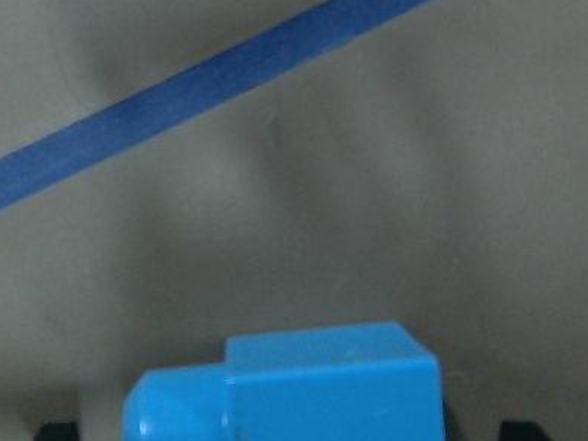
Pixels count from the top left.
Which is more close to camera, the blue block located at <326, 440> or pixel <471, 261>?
blue block located at <326, 440>
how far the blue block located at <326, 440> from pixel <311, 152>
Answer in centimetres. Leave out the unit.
6.0
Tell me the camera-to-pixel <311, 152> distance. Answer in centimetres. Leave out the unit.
15.0
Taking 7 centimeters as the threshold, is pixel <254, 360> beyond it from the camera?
Yes
